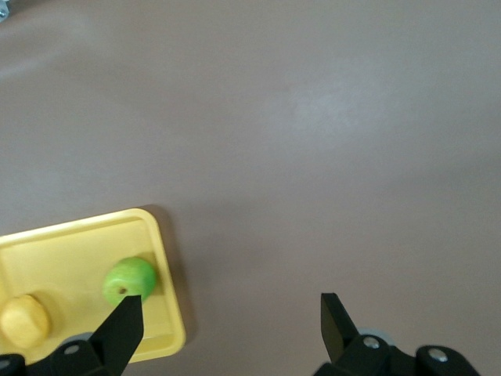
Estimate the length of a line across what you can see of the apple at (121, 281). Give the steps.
Physical size: about 8.0 cm
Edges: (103, 284), (155, 276)
Size in pixels = sqrt((155 - 103)^2 + (284 - 276)^2) = 53 px
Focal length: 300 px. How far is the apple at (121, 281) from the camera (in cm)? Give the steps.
Distance = focal length * physical size / size in pixels = 300 * 8.0 / 53 = 45.3 cm
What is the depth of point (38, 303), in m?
0.53
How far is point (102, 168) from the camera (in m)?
0.52
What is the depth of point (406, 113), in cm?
49.9
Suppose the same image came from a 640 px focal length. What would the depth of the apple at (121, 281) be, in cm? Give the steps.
Distance = focal length * physical size / size in pixels = 640 * 8.0 / 53 = 96.6 cm
